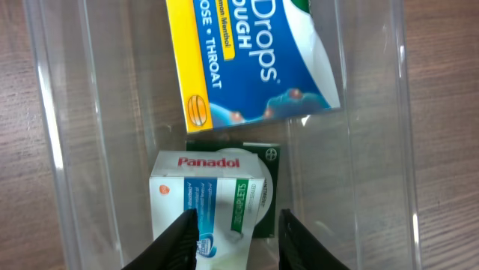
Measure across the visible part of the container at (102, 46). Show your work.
Real size ~ 28.8 cm
Edges: (47, 135), (410, 134)
Size in the image = sqrt((410 - 47)**2 + (135 - 134)**2) = 363 px
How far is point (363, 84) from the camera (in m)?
0.21
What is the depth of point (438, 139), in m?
0.22
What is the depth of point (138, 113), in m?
0.17
